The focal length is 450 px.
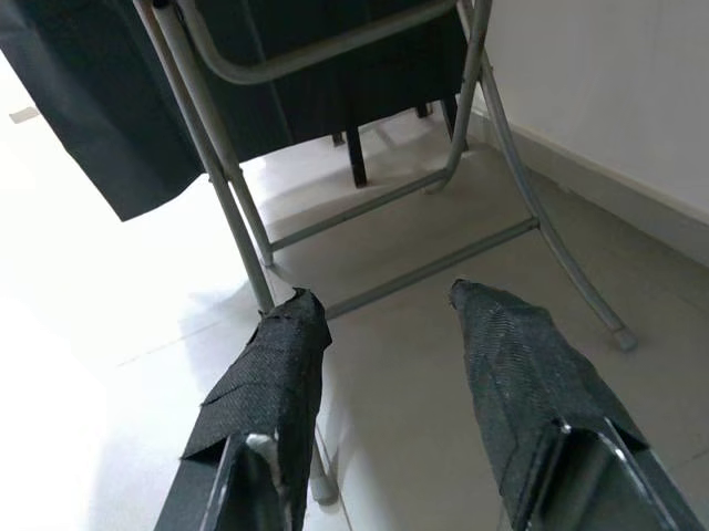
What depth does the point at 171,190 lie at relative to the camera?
3.463 feet

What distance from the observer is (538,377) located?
0.066 m

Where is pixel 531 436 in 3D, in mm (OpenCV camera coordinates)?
(25, 25, 65)

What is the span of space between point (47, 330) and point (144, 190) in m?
0.394

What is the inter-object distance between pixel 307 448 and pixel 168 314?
1004 millimetres

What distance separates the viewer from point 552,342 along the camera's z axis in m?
0.071

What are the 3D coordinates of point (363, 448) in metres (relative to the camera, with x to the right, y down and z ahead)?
(0.009, 0.264, 0.651)

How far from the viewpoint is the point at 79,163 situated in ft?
3.091

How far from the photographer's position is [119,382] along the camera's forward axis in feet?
2.894

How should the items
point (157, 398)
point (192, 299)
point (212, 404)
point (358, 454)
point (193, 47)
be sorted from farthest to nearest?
point (192, 299)
point (157, 398)
point (358, 454)
point (193, 47)
point (212, 404)

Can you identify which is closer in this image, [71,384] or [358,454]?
[358,454]

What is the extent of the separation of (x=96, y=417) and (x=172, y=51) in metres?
0.676

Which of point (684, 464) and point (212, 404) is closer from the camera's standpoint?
point (212, 404)

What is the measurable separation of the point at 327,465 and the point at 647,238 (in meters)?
0.684

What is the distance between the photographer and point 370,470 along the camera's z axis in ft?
2.052

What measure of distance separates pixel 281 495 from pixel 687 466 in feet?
2.137

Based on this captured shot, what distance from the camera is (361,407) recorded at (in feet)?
2.300

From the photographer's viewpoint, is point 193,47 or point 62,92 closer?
point 193,47

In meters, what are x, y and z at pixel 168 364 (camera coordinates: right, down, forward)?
(-0.371, 0.196, 0.888)

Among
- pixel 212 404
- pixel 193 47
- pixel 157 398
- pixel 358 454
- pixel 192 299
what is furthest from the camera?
pixel 192 299

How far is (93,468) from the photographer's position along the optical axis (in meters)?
0.756

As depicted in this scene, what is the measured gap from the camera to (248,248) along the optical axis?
24.93 inches
